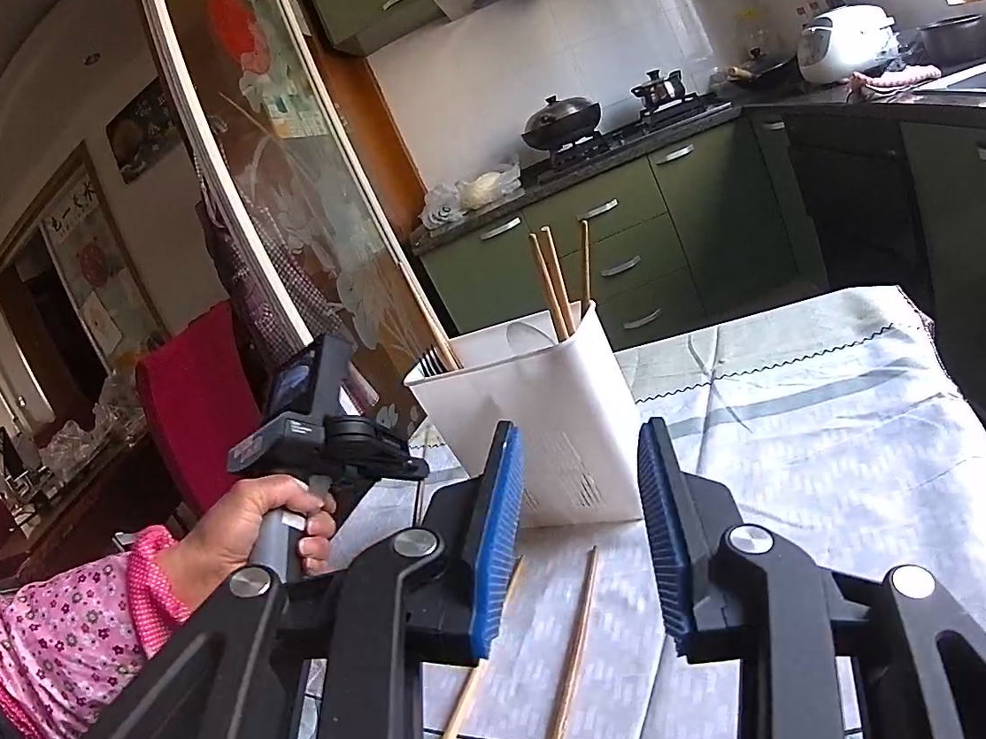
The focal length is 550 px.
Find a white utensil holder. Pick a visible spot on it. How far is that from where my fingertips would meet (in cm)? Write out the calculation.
Where the fingertips would meet: pixel (577, 459), depth ≈ 12.9 cm
White utensil holder: pixel (569, 401), depth ≈ 34.4 cm
Forward = object depth - fingertip depth = 34.4 - 12.9 = 21.5 cm
Right of the fingertips ≈ -0.3 cm
Down from the fingertips ≈ 2.2 cm
Total distance = √(forward² + right² + down²) = √(21.5² + (-0.3)² + 2.2²) = 21.6 cm
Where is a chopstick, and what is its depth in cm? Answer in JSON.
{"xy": [589, 584], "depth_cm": 34.2}
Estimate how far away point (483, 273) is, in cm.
193.2
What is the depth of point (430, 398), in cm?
37.8
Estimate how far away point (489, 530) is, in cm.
8.6
